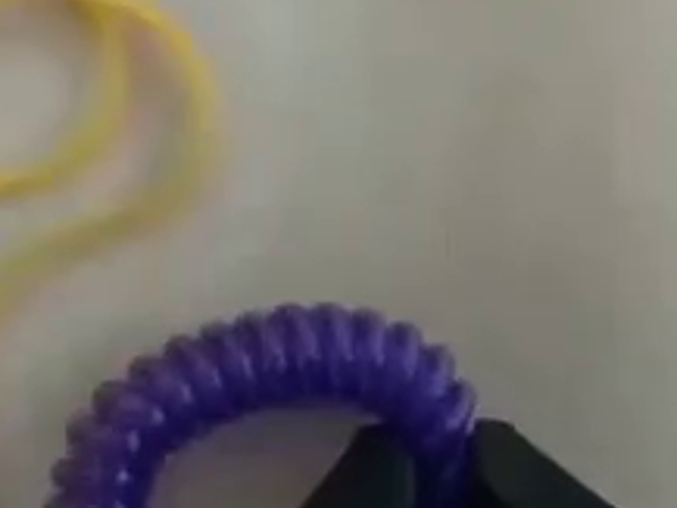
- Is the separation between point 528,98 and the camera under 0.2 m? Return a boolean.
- true
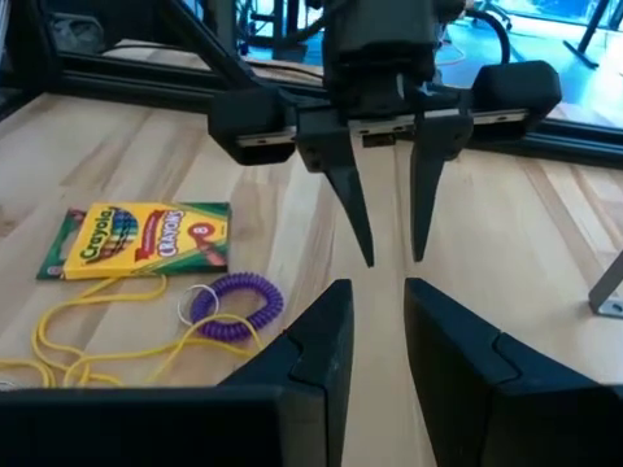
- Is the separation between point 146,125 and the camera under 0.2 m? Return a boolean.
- false
